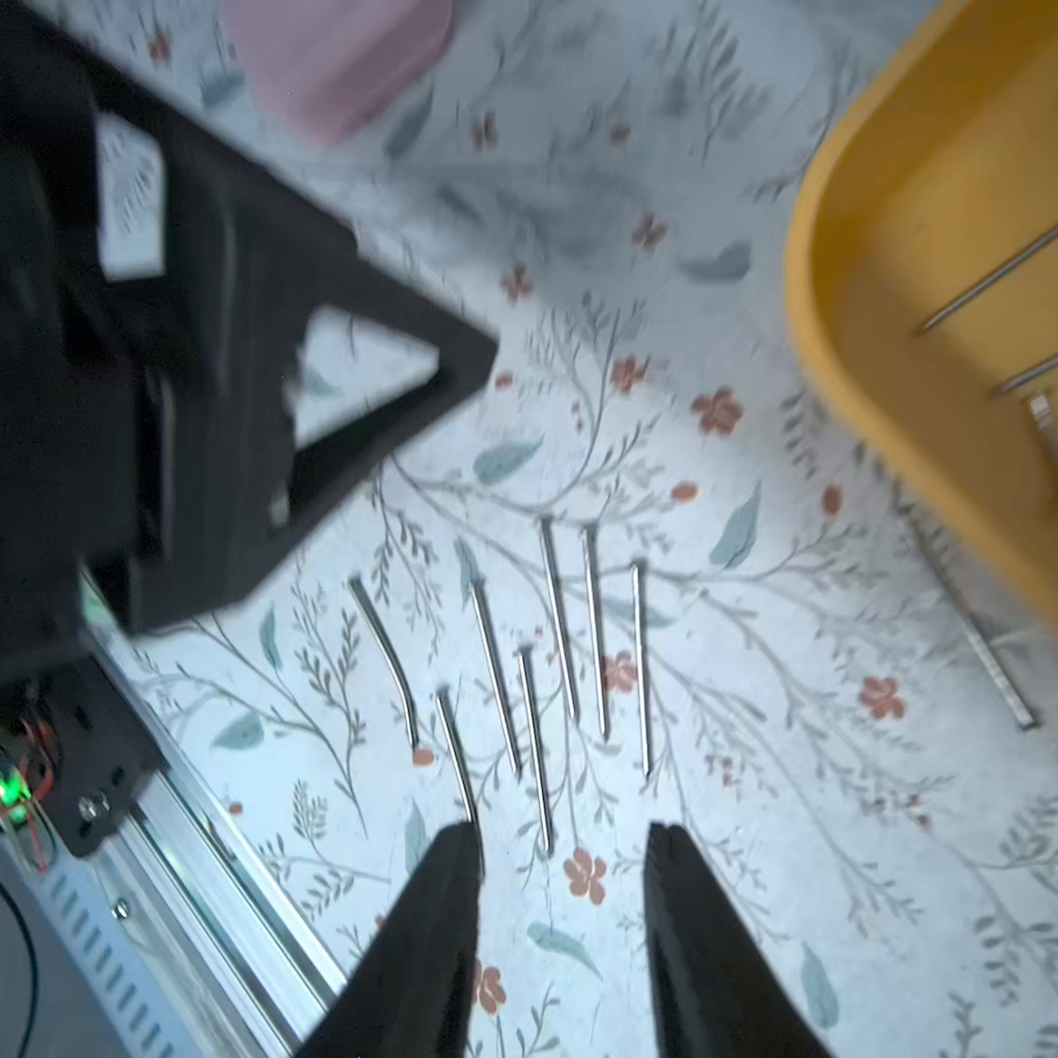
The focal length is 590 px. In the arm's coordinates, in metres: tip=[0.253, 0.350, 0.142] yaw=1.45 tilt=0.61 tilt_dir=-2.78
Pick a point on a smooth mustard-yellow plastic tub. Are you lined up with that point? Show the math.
Smooth mustard-yellow plastic tub: pixel (950, 196)
Going straight down, the gripper lands at: (683, 691)
Gap right in the image ≈ 0.088 m
Gap up in the image ≈ 0.154 m
Image right, in the arm's axes = (cos(yaw), sin(yaw)) = (cos(1.45), sin(1.45)) = (0.121, 0.993)
Image up, in the arm's axes = (-sin(yaw), cos(yaw)) = (-0.993, 0.121)
Move = gap right × image right + gap up × image up = 0.088 × (0.121, 0.993) + 0.154 × (-0.993, 0.121) = (-0.142, 0.106) m
Goal = tip + move = (0.253, 0.350) + (-0.142, 0.106) = (0.111, 0.456) m
Distance to move = √((-0.142)² + 0.106²) = 0.177 m
Lined up (within 0.02 m)? 0.177 ≥ 0.02, so no
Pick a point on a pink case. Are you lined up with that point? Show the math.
Pink case: pixel (327, 56)
Going straight down, the gripper lands at: (683, 691)
Gap right in the image ≈ -0.133 m
Gap up in the image ≈ 0.231 m
Image right, in the arm's axes = (cos(yaw), sin(yaw)) = (cos(1.45), sin(1.45)) = (0.121, 0.993)
Image up, in the arm's axes = (-sin(yaw), cos(yaw)) = (-0.993, 0.121)
Move = gap right × image right + gap up × image up = -0.133 × (0.121, 0.993) + 0.231 × (-0.993, 0.121) = (-0.245, -0.104) m
Goal = tip + move = (0.253, 0.350) + (-0.245, -0.104) = (0.008, 0.246) m
Distance to move = √((-0.245)² + (-0.104)²) = 0.266 m
Lined up (within 0.02 m)? 0.266 ≥ 0.02, so no
